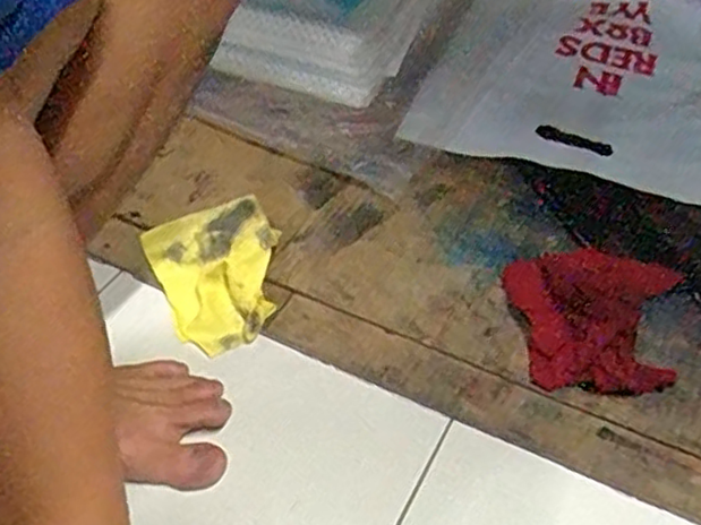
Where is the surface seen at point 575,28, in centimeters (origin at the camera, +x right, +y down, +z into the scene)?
(26.6, -27.6, 89.8)

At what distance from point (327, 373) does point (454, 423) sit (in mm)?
100

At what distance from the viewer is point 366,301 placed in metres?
0.61

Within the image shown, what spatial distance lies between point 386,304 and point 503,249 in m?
0.12

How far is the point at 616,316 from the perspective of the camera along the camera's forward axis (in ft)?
1.94

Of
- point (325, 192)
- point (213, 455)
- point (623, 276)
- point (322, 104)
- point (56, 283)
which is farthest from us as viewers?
point (322, 104)

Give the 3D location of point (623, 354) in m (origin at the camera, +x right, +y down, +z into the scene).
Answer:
(0.203, 0.069, 0.568)

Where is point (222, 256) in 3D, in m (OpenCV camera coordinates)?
(-0.104, -0.005, 0.609)

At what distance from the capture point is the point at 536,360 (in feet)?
1.86

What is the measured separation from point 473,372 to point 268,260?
0.18 metres

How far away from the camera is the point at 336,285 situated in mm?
624

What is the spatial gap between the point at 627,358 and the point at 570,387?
52 millimetres

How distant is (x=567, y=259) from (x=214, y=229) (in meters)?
0.29

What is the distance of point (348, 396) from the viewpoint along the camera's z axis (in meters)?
0.55

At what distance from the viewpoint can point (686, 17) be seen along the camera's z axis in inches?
35.64

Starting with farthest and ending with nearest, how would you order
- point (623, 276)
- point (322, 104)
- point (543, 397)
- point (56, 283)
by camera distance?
point (322, 104), point (623, 276), point (543, 397), point (56, 283)

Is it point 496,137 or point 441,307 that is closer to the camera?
point 441,307

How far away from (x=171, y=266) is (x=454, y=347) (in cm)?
24.1

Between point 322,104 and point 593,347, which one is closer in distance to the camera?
point 593,347

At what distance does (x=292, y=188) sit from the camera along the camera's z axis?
0.71 meters

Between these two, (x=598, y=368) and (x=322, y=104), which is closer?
(x=598, y=368)

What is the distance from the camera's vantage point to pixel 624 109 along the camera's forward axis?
2.701 feet

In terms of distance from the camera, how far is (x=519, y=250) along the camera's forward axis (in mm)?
646
